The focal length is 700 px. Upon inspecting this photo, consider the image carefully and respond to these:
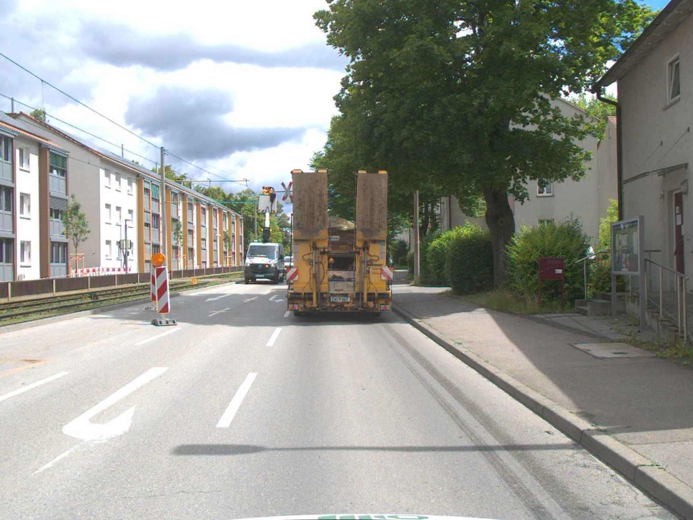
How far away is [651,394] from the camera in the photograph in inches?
285

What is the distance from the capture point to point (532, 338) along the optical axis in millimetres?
12230

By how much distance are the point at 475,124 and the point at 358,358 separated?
34.0 ft

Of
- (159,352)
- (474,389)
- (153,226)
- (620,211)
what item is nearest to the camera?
(474,389)

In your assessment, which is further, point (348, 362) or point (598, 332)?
point (598, 332)

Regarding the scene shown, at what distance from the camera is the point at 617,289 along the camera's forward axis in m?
16.7

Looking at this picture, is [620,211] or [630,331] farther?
[620,211]

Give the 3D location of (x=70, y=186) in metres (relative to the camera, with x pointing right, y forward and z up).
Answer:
(-20.60, 51.84, 5.17)

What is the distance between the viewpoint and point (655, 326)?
12.5 m

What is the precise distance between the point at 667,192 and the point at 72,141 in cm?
4611

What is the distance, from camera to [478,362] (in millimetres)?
10067

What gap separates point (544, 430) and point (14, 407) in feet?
17.6

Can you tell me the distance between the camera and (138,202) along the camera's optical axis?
6057cm

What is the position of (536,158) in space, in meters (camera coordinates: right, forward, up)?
(5.59, 20.62, 2.85)

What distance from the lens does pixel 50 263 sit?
41.9 metres

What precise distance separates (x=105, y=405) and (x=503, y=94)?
46.8 ft

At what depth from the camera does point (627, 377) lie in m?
8.24

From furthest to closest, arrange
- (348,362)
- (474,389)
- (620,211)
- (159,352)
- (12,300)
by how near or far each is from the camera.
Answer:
(12,300) → (620,211) → (159,352) → (348,362) → (474,389)

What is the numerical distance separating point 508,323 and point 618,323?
2.16 m

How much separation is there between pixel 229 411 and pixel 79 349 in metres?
5.90

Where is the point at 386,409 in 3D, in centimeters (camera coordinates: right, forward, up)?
(41, 717, -146)

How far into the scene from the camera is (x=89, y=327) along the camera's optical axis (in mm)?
15603

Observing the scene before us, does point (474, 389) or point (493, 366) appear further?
point (493, 366)
